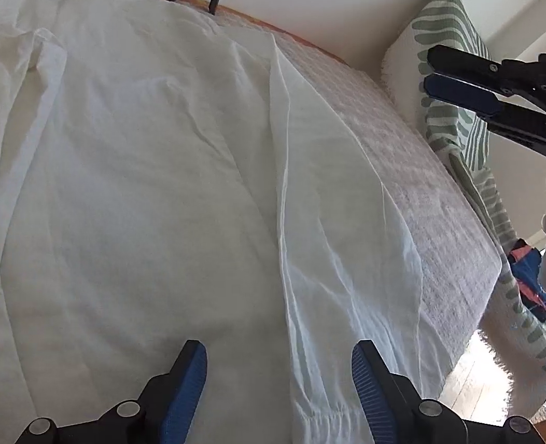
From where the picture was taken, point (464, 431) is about 5.4 cm away.
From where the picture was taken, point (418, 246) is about 29.2 cm away.
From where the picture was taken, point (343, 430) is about 12.6 cm away.
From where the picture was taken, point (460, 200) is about 55.1 cm away.
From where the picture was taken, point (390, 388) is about 7.9 cm away.
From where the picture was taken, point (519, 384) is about 51.2 cm away.
